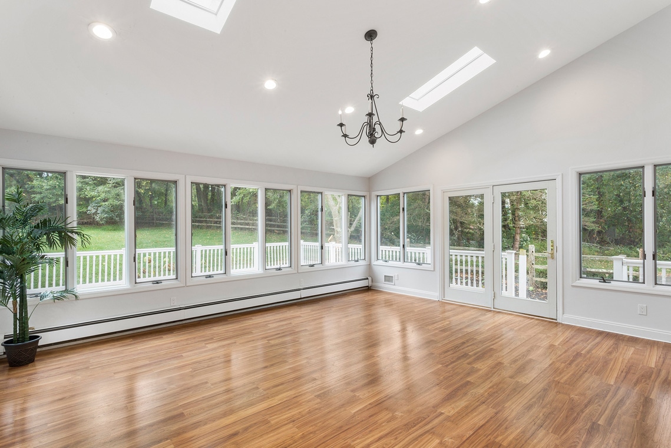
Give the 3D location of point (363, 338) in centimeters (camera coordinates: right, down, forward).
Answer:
(36, 148, 405)

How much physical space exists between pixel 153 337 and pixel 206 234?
163 cm

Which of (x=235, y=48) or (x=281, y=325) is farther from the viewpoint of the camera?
(x=281, y=325)

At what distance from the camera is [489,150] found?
5348 millimetres

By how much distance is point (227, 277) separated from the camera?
510 cm

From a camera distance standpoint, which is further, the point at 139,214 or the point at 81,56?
the point at 139,214

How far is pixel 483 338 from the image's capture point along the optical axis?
4.01 meters

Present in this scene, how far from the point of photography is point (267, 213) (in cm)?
569

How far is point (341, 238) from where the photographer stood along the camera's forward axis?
22.8 feet

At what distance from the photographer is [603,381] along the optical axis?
2.87 metres

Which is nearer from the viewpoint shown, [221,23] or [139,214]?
[221,23]

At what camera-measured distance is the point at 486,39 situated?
3738 millimetres

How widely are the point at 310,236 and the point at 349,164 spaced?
167 cm

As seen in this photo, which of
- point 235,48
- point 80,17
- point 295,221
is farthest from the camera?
point 295,221

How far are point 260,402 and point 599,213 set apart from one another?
16.1ft

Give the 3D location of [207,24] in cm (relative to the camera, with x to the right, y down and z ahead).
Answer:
(-115, -179, 280)

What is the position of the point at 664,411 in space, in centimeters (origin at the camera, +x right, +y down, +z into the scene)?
(251, 143, 239)

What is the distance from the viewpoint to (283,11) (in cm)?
277

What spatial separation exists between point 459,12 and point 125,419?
4716 millimetres

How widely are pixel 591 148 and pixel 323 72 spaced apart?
3830 millimetres

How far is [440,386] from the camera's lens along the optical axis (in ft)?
9.12

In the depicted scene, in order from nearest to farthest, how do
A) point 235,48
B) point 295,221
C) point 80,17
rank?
point 80,17 < point 235,48 < point 295,221

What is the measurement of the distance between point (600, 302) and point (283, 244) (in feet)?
16.2
